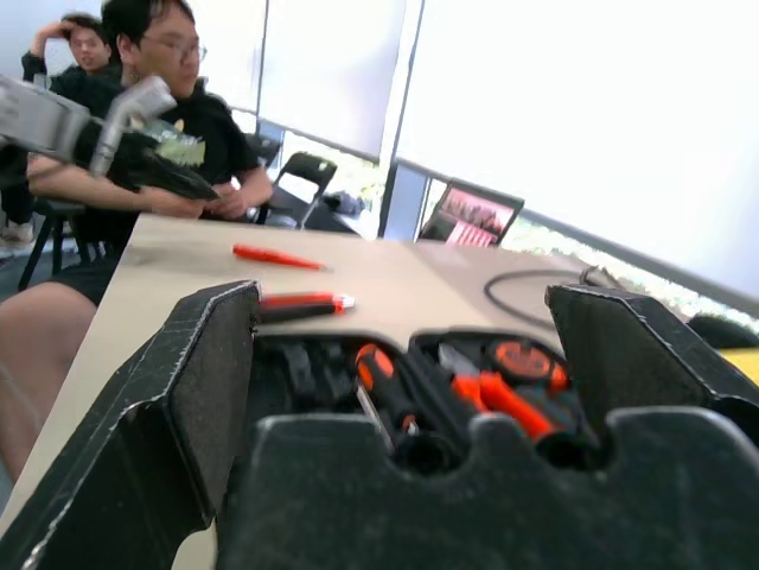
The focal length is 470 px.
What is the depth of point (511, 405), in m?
0.31
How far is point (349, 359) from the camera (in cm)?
35.8
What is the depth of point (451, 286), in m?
0.62
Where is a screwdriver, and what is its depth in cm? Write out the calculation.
Pixel: (375, 368)
Opposite edges: (372, 399), (400, 384)
Size in pixels = √((400 - 372)² + (399 - 384)²) = 32 px
Real size ≈ 2.2 cm
Depth = focal length · real size / size in pixels = 470 · 2.2 / 32 = 32.3 cm
